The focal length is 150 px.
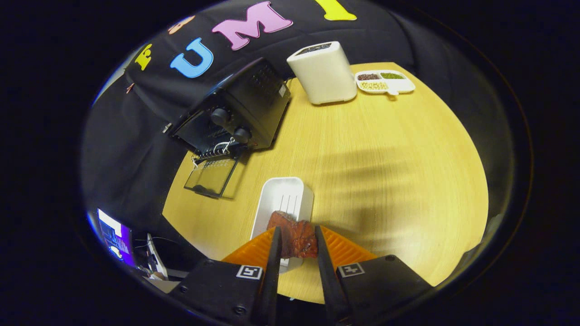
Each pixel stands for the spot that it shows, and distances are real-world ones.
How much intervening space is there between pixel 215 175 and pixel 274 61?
65.8 centimetres

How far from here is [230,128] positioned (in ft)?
0.91

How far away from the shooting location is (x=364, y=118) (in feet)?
0.86

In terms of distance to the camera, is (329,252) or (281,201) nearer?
(329,252)

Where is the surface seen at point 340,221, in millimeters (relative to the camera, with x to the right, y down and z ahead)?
(66, 86, 191)

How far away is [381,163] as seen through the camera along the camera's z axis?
20.4cm

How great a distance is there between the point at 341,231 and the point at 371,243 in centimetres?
4.8

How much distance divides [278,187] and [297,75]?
292 mm

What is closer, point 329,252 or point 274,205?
point 329,252

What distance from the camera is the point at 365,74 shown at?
1.002 ft

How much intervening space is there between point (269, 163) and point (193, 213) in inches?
13.38

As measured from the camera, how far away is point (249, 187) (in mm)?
309

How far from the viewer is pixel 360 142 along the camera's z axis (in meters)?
0.24

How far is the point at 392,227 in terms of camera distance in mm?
149

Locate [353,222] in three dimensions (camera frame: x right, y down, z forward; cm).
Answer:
(8.1, 8.5, 18.2)

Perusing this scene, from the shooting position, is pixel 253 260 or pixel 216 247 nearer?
pixel 253 260

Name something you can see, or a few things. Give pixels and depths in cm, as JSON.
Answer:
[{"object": "white toaster", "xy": [322, 72], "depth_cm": 24.9}, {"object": "black toaster oven", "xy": [235, 111], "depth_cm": 24.2}, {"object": "wooden tabletop", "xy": [385, 159], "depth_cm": 20.4}, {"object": "white tray", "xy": [283, 199], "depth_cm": 24.0}]

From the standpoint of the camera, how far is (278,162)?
306mm
